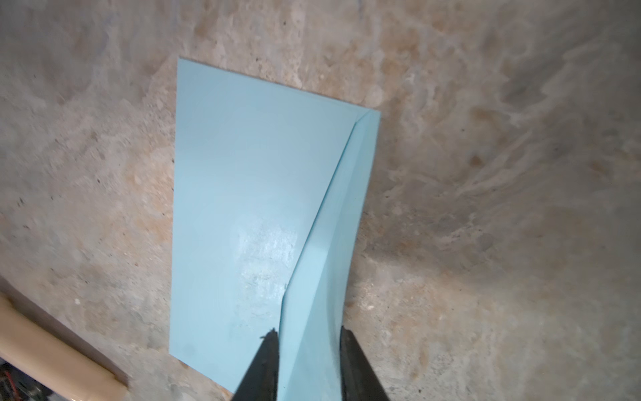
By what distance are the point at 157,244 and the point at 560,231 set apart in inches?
9.29

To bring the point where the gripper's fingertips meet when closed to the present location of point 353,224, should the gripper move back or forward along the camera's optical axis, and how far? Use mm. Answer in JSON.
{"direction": "forward", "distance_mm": 25}

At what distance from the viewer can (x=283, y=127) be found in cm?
11.8

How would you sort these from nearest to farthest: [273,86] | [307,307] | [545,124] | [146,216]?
1. [545,124]
2. [273,86]
3. [307,307]
4. [146,216]

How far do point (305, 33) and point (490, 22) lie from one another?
73 mm

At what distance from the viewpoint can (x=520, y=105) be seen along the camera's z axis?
8.8cm

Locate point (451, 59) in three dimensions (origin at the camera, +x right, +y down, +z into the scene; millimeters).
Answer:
(57, -59, 90)

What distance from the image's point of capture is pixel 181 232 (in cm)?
16.1

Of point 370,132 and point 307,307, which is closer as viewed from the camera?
point 370,132

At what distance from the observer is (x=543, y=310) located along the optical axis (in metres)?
0.10

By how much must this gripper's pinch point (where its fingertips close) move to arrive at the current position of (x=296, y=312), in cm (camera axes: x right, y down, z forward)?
(-0.7, 0.7, 5.0)

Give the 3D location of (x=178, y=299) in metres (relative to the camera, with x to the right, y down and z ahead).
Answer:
(-0.105, 0.062, 0.181)

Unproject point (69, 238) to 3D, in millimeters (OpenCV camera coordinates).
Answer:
(-220, 18, 207)

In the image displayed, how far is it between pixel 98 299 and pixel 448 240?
30.3 centimetres

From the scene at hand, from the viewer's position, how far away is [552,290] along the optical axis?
3.98 inches

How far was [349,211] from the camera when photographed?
11.8cm

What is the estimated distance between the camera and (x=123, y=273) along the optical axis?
196 mm

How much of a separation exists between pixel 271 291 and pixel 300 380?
0.215 feet

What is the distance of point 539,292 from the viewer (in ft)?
0.34

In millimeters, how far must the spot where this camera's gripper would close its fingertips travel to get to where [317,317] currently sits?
46

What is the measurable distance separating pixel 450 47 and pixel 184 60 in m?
0.13

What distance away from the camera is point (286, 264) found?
0.456ft

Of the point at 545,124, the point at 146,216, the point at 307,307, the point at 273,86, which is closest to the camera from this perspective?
the point at 545,124

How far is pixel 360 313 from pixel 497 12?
0.14 meters

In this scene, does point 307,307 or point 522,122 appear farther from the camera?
point 307,307

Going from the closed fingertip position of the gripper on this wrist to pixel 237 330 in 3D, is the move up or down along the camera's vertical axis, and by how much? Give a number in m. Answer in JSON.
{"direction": "down", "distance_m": 0.029}

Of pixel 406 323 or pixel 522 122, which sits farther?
pixel 406 323
